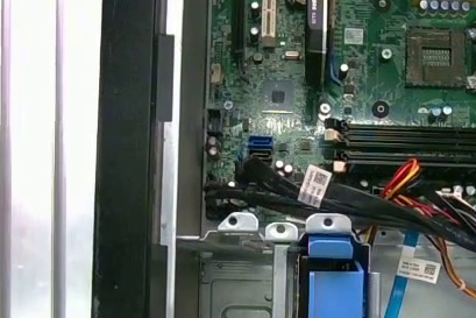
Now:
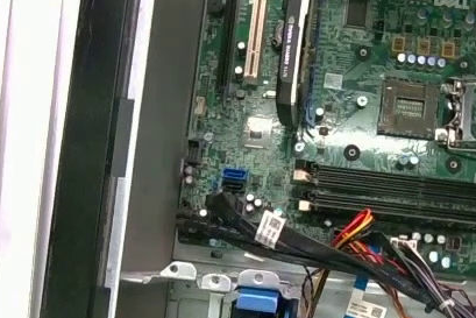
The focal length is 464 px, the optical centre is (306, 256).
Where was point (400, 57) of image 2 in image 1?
[423, 4]
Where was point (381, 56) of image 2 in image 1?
[401, 6]
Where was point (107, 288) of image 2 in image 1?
[164, 245]
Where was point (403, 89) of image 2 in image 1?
[428, 37]
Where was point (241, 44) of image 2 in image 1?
[254, 4]
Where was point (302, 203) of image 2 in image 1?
[336, 164]
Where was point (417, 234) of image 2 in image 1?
[458, 187]
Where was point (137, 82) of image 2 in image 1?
[176, 15]
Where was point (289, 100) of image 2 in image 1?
[320, 49]
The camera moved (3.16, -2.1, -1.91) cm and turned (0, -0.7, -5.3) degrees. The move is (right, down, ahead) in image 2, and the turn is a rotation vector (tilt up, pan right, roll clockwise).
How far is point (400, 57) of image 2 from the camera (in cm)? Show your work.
Match in image 1: (423, 4)
Lens distortion: small
With the camera's turn undone = (423, 4) rotated by (0, 0.7, 5.3) degrees = (452, 15)
Parallax in x = 452 - 400 = 52 px
Pixels from centre = 452 - 306 = 146 px
Depth = (focal length × move right - pixels from centre × move ahead) / parallax = (464 × 3.16 - 146 × (-1.91)) / 52 = (1466.24 - (-278.86)) / 52 = 1745.1 / 52 = 33.6 cm
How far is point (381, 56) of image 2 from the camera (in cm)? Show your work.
Match in image 1: (401, 6)
Lens distortion: small
With the camera's turn undone = (401, 6) rotated by (0, 0.7, 5.3) degrees = (430, 15)
Parallax in x = 430 - 381 = 49 px
Pixels from centre = 430 - 306 = 124 px
Depth = (focal length × move right - pixels from centre × move ahead) / parallax = (464 × 3.16 - 124 × (-1.91)) / 49 = (1466.24 - (-236.84)) / 49 = 1703.08 / 49 = 34.8 cm
